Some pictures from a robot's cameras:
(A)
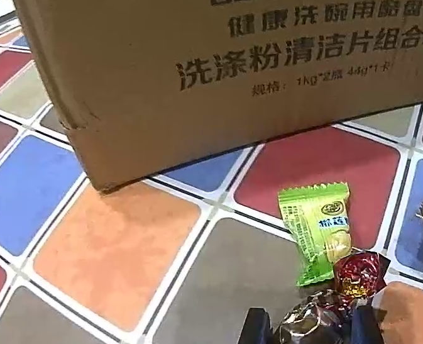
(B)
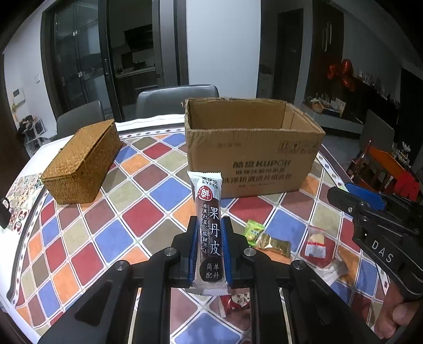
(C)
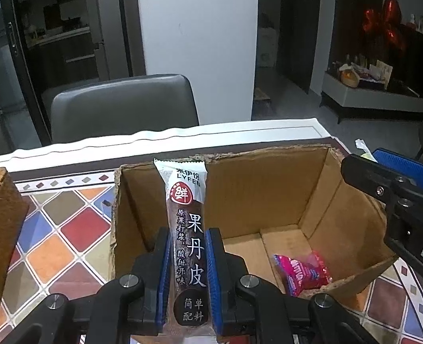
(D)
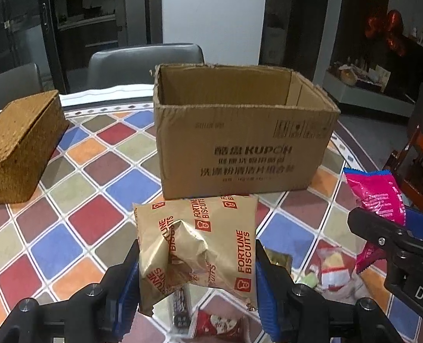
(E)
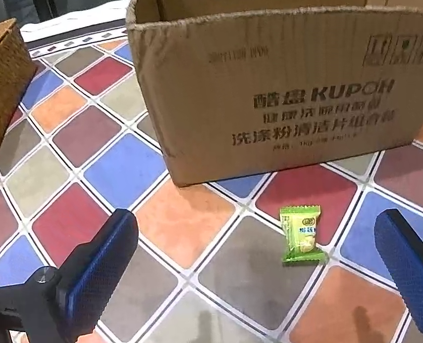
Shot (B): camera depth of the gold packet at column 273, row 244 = 22.9 centimetres.
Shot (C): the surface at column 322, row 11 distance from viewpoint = 188.2 centimetres.
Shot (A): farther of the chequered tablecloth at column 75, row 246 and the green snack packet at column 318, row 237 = The chequered tablecloth.
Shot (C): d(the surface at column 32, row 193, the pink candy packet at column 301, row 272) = 47.8 centimetres.
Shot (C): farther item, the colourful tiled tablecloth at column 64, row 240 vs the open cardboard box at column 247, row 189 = The colourful tiled tablecloth.
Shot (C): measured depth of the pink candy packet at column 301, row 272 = 24.6 centimetres.
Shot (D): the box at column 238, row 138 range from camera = 27.2 centimetres.
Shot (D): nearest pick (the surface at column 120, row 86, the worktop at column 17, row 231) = The worktop at column 17, row 231.
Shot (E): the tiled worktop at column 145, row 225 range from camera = 24.1 centimetres.
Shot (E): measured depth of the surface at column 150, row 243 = 23.2 centimetres.
